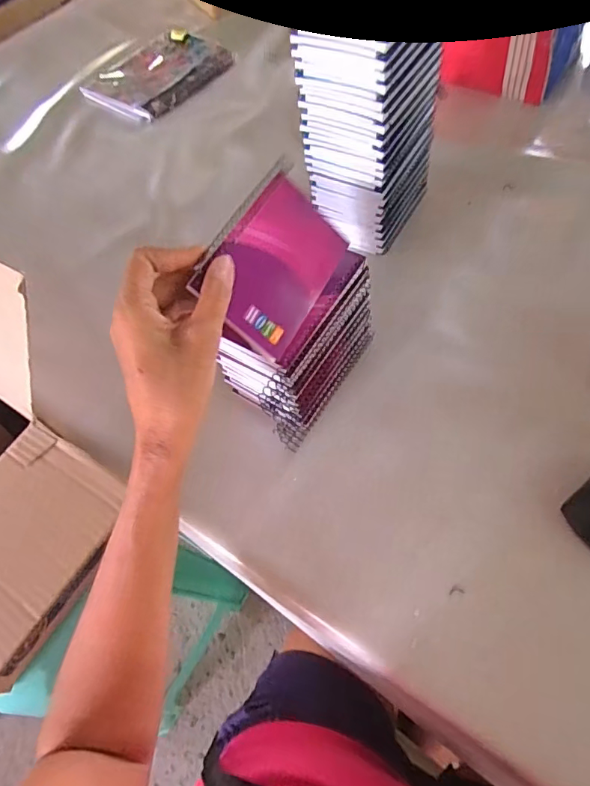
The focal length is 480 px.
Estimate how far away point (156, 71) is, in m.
0.758
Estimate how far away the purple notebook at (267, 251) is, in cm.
35.3
